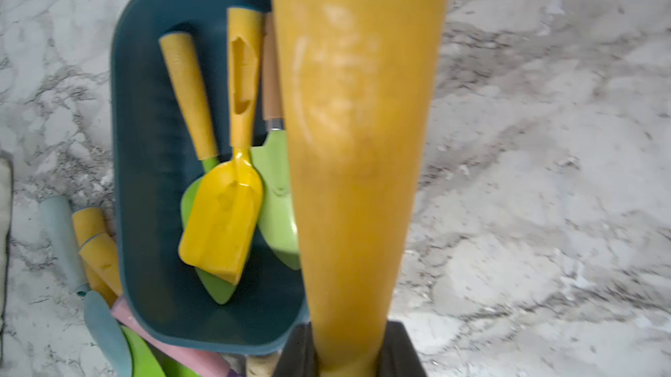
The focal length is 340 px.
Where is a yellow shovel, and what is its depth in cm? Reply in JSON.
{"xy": [215, 241], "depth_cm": 27.8}
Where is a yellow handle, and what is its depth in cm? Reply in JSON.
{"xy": [175, 43], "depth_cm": 28.1}
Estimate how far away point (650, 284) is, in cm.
19.7
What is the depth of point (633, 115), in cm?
20.2
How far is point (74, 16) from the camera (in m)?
0.383
